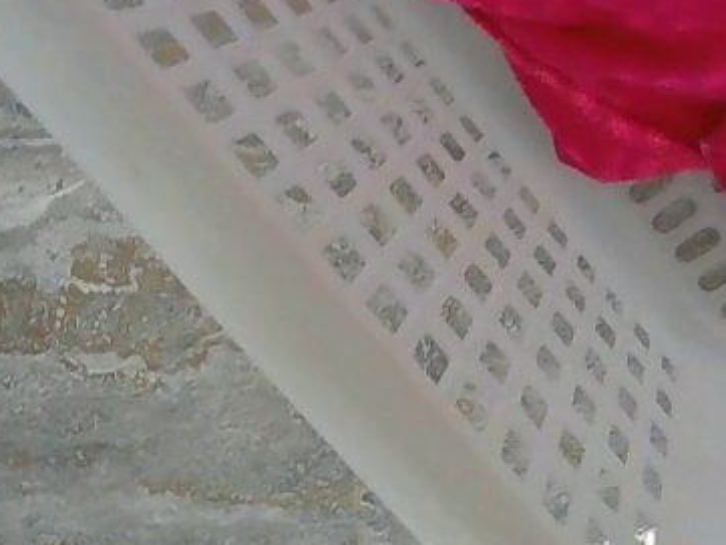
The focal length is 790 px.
[request] The spot at x=51, y=449 is it farther from camera than the white perforated plastic basket near x=304, y=167? Yes or no?
[reply] Yes
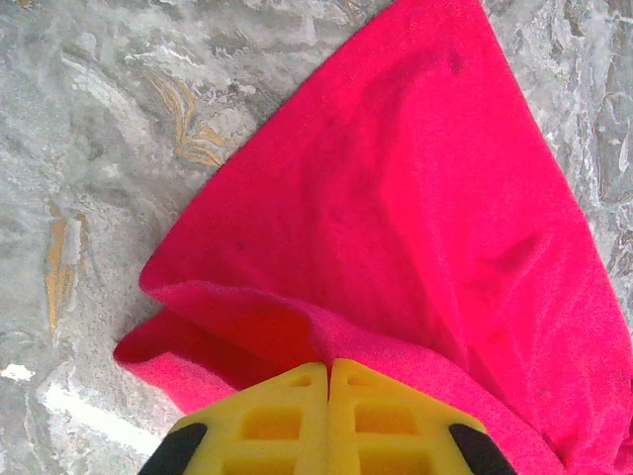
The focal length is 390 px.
[request] The spot at x=354, y=396 is it farther from camera than the spot at x=355, y=161? Yes or no?
[reply] No
